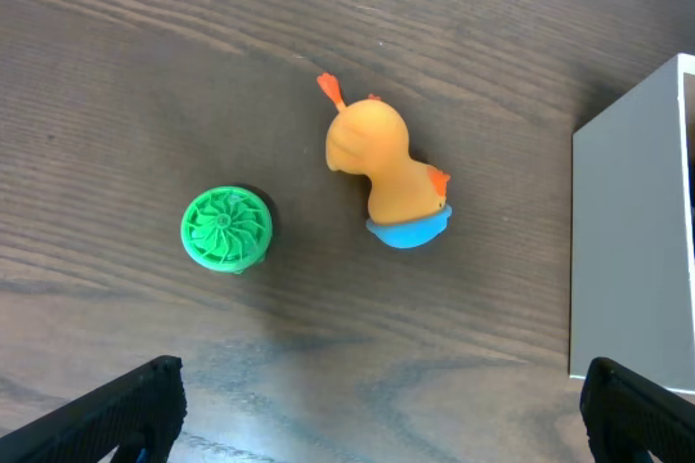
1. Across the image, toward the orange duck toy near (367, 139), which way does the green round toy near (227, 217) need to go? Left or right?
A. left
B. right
B
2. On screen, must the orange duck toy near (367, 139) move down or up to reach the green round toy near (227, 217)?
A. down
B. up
A
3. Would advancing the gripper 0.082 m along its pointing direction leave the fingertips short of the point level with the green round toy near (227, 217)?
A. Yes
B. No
A
